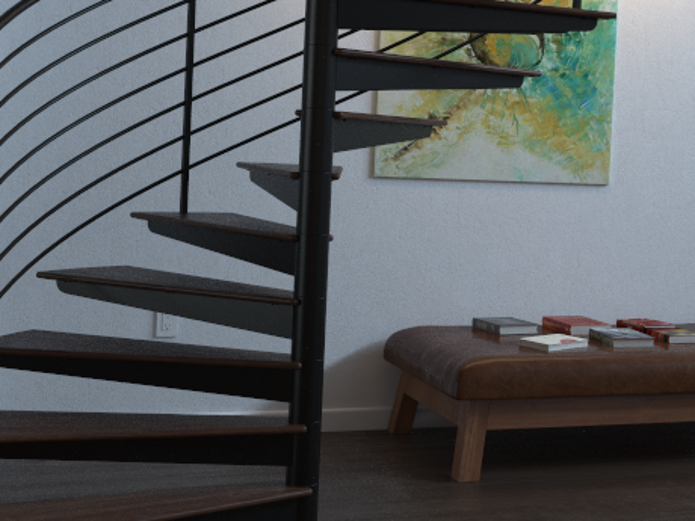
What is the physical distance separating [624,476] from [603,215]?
1369mm

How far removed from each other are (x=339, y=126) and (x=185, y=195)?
97 centimetres

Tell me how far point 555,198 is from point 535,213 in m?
0.11

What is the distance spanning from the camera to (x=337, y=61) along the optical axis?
400 cm

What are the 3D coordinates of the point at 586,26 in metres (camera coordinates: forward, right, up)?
(4.30, 0.78, 0.77)

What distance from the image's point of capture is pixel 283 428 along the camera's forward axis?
13.2 ft

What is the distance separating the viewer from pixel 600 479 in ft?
16.2

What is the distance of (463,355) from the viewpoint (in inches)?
196

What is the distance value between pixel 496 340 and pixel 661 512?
1046 mm

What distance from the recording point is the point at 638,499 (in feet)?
15.3

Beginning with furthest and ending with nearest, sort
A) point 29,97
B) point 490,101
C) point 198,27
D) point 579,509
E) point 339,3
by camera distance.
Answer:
1. point 490,101
2. point 29,97
3. point 198,27
4. point 579,509
5. point 339,3

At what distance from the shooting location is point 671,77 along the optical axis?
5930 mm

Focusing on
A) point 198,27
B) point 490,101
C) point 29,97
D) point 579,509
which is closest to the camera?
point 579,509

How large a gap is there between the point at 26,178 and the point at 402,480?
5.99 ft

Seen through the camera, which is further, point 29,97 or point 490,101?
point 490,101

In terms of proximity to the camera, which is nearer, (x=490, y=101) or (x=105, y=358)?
(x=105, y=358)

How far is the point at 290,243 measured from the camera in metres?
4.08

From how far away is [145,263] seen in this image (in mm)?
5397

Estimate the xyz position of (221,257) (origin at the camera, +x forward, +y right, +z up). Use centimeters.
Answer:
(547, -50, 2)

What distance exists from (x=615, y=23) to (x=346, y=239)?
5.07ft

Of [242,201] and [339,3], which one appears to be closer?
[339,3]

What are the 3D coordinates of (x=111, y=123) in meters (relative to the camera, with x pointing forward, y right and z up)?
(5.31, -0.91, 0.54)

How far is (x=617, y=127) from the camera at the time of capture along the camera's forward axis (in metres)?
5.88
